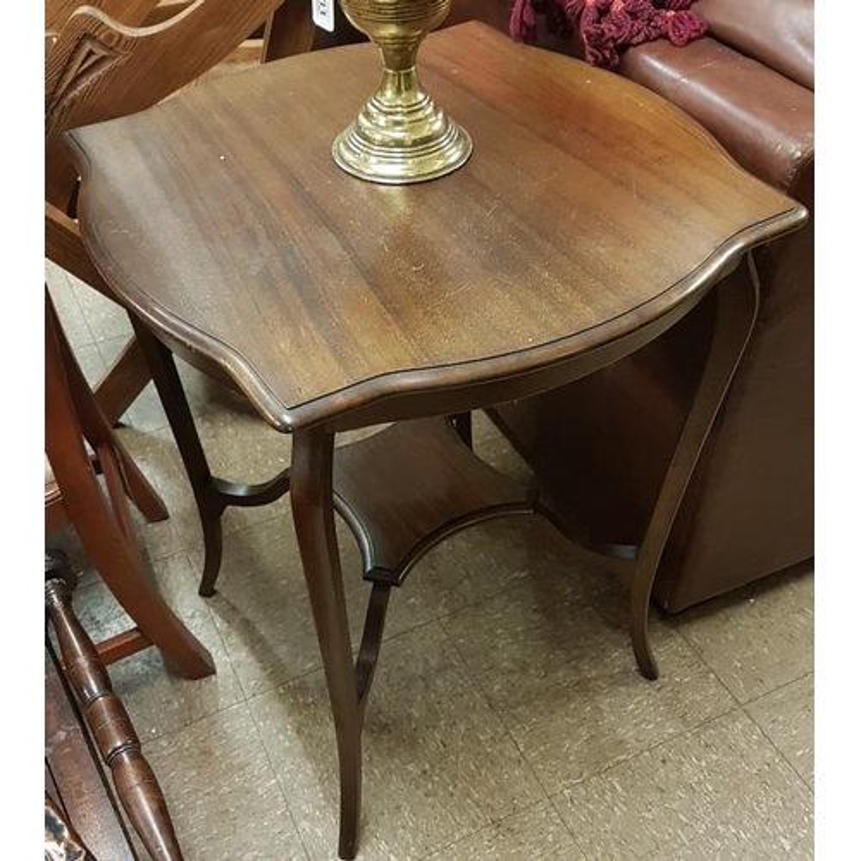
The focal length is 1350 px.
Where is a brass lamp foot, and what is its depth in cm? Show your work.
Pixel: (402, 140)
Endpoints: (334, 142), (470, 138)
Size in pixels = √((470 − 334)² + (142 − 138)²) = 136 px
Actual size ≈ 13.3 cm
Distance from the camera = focal length × actual size / size in pixels = 1350 × 13.3 / 136 = 132.0 cm
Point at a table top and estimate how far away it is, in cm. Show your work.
Pixel: (412, 252)
Endpoints: (86, 241), (799, 205)
Size in pixels = √((799 − 86)² + (241 − 205)²) = 714 px
Actual size ≈ 65.8 cm
Distance from the camera = focal length × actual size / size in pixels = 1350 × 65.8 / 714 = 124.4 cm
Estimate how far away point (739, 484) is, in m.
1.541
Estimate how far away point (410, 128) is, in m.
1.315
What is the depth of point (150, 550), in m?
1.820
